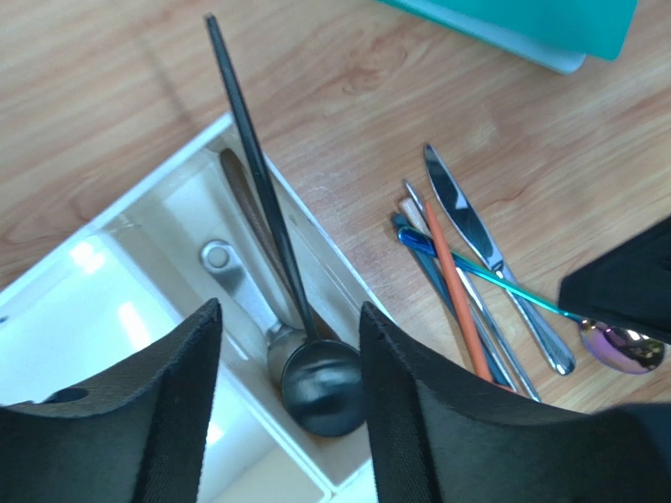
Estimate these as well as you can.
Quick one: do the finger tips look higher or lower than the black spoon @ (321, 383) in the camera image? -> Higher
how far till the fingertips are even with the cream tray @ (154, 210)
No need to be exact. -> 10 centimeters
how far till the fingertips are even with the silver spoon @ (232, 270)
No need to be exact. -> 8 centimeters
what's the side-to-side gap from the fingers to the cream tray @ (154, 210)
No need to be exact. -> Left 8 centimeters
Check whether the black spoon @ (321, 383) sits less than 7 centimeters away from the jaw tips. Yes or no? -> No
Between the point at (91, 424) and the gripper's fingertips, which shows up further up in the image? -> The gripper's fingertips
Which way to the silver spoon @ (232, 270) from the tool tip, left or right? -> Left
